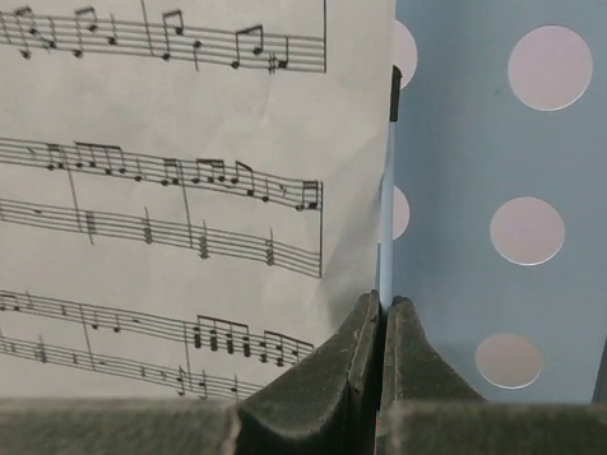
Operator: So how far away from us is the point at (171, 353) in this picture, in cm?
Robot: Roughly 19.6 centimetres
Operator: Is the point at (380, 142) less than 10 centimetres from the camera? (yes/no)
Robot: No
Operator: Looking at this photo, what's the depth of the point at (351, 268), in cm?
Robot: Roughly 16.2 centimetres
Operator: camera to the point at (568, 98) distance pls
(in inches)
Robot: Roughly 5.0 inches
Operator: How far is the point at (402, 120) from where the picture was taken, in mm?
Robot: Roughly 146 millimetres
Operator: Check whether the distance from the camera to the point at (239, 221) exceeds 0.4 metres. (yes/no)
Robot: No
